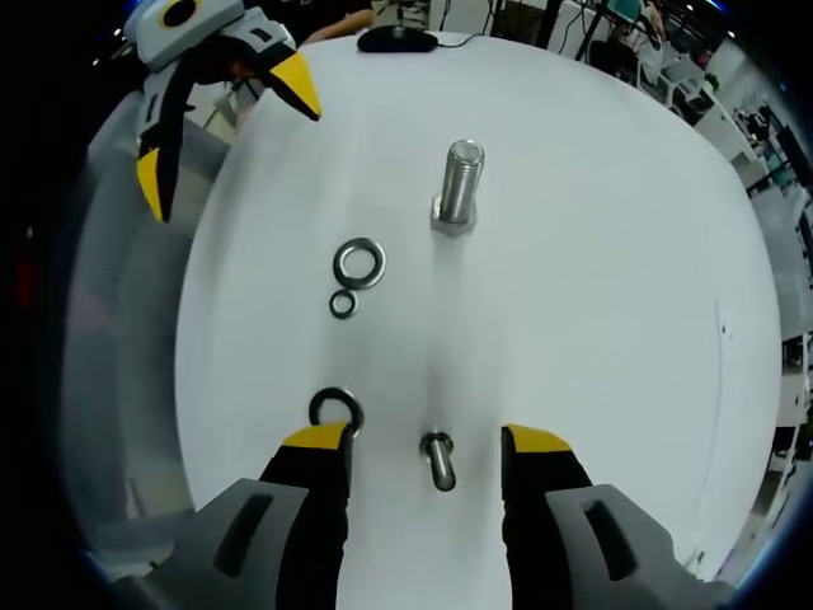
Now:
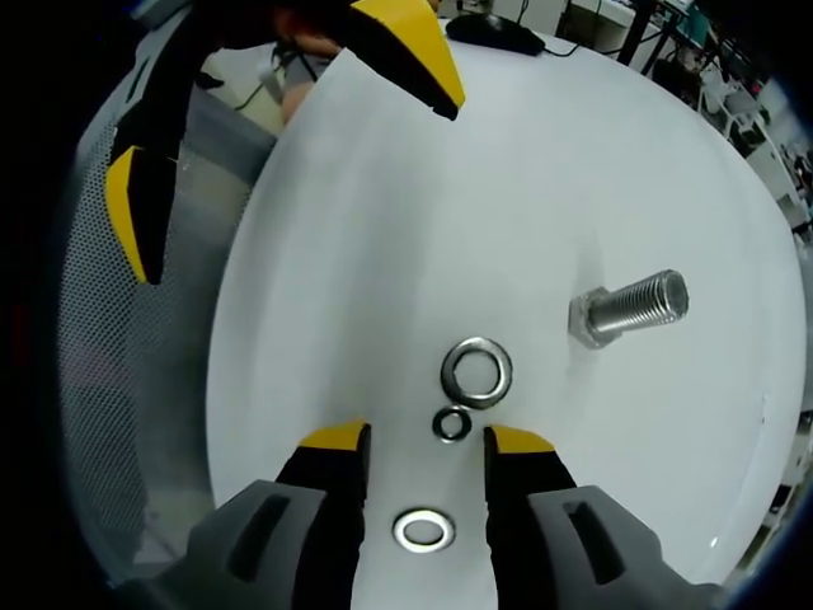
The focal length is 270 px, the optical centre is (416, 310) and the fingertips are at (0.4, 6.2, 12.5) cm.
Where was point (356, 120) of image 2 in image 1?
[286, 122]
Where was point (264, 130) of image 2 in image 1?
[222, 140]
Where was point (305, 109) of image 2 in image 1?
[252, 119]
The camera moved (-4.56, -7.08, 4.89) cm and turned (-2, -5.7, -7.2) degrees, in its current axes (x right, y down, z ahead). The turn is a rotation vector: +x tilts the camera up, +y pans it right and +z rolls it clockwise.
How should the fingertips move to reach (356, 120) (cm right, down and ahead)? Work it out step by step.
In image 1: (286, 122)
Lens distortion: too large to triangulate
Depth by eye ~ 16.4 cm
Right of the camera ~ -4.5 cm
Down from the camera ~ -14.5 cm
Offset = (right, down, depth) - fingertips = (-4.5, -14.5, 16.4) - (0.4, 6.2, 12.5) = (-4.9, -20.7, 3.9) cm
Between the fingers? no
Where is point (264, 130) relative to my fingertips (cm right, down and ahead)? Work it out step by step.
In image 1: (222, 140)
Lens distortion: too large to triangulate
Depth by eye ~ 15.8 cm
Right of the camera ~ -12.4 cm
Down from the camera ~ -14.8 cm
Offset = (right, down, depth) - fingertips = (-12.4, -14.8, 15.8) - (0.4, 6.2, 12.5) = (-12.8, -21.0, 3.3) cm
Between the fingers? no
